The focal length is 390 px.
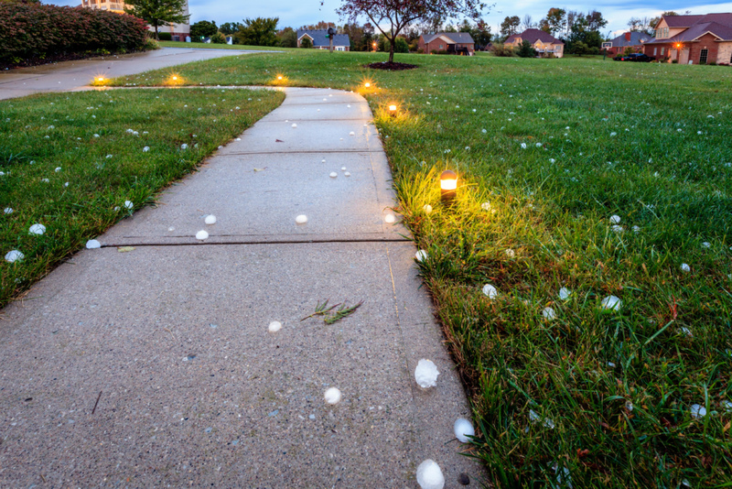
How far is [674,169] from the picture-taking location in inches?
127

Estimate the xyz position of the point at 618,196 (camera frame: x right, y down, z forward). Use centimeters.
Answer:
(169, -32, 262)

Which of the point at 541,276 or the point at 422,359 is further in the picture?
the point at 541,276

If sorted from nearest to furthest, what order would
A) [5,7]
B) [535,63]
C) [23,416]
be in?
[23,416], [5,7], [535,63]

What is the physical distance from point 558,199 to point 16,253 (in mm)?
3135

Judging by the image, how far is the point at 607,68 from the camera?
48.6ft

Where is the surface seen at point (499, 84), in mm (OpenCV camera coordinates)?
(3274, -3926, 9617)

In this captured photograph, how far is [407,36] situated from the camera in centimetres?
4991

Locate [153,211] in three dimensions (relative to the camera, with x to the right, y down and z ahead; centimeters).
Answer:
(-145, -22, 266)

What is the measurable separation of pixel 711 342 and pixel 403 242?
1.39 metres

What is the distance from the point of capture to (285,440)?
3.75 ft

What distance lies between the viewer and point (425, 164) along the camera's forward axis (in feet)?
10.8

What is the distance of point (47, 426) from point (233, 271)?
0.93 meters

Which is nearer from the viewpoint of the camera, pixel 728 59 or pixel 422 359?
pixel 422 359

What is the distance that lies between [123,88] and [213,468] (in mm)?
9799

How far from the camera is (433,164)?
336 cm

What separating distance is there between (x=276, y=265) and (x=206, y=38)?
2355 inches

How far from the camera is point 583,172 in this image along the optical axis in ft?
10.4

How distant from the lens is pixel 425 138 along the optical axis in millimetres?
4340

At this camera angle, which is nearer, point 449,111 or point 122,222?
point 122,222

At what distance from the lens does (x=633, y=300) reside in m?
1.60

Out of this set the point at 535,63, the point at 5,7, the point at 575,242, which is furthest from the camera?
the point at 535,63

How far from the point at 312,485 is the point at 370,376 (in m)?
0.40
